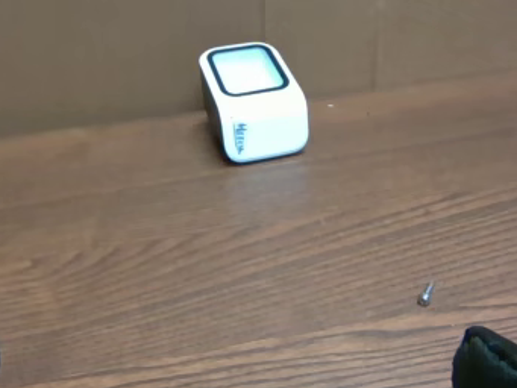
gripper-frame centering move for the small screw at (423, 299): Right by 13.6 cm, then down by 14.5 cm.
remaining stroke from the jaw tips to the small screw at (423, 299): 18.3 cm.
